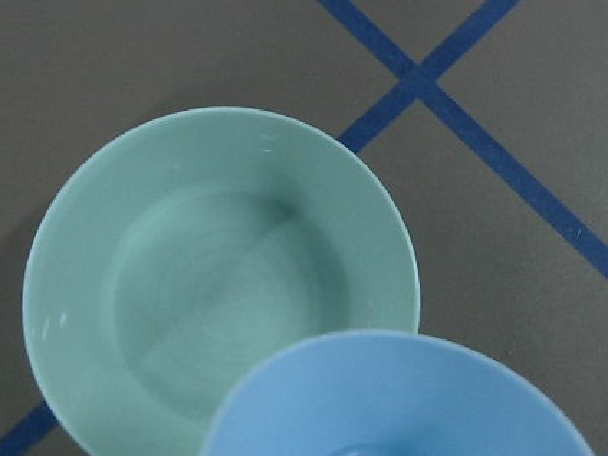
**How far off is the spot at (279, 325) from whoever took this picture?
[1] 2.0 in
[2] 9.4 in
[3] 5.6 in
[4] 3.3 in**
2

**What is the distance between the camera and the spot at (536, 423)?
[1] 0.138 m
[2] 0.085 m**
1

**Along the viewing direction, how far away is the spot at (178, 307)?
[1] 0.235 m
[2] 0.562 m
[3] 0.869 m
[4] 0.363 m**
1

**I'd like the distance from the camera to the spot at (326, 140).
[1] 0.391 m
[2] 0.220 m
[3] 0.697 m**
2

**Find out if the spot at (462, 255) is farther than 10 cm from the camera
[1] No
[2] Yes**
2

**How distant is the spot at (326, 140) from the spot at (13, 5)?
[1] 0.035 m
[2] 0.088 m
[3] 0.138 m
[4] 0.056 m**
3

